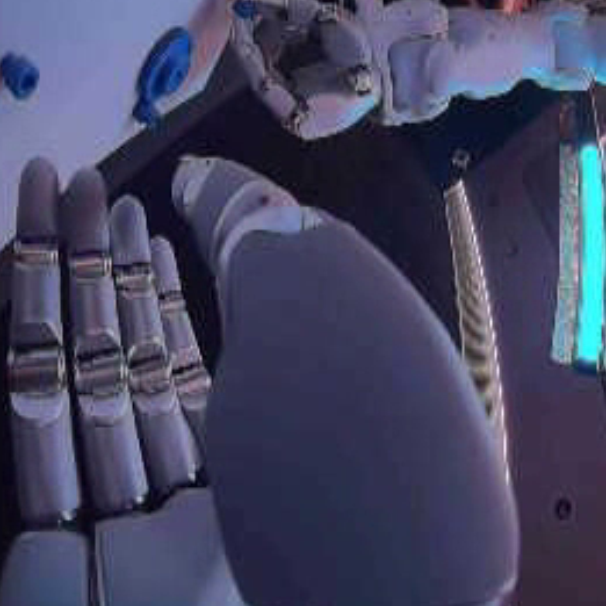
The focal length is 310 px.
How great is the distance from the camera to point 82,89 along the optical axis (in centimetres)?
15.0

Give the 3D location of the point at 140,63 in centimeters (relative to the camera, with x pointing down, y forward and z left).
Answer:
(-15.2, 19.7, 12.3)

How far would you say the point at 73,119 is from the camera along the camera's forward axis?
0.531 ft

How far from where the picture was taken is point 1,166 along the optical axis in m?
0.116

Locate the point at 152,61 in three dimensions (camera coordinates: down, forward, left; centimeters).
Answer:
(-15.7, 20.4, 11.6)

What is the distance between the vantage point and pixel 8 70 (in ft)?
0.252

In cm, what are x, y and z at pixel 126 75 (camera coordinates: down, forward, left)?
(-14.1, 19.0, 13.0)

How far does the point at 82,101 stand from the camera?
159mm

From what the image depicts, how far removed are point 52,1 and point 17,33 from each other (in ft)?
0.064

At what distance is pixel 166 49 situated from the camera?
0.204m

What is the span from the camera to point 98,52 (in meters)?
0.141

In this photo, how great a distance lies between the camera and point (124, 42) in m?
0.158

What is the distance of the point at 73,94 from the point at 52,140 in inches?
1.22

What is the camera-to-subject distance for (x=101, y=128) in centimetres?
20.7
